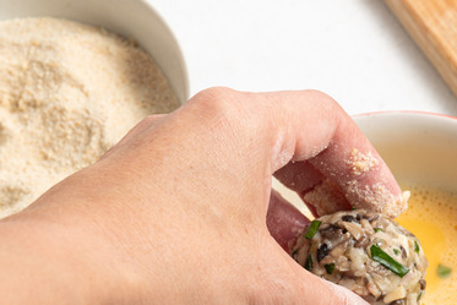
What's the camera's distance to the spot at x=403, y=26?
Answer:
approx. 23.3 inches
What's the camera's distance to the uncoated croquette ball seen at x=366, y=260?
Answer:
approx. 16.2 inches
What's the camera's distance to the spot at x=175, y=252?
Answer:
approx. 13.9 inches
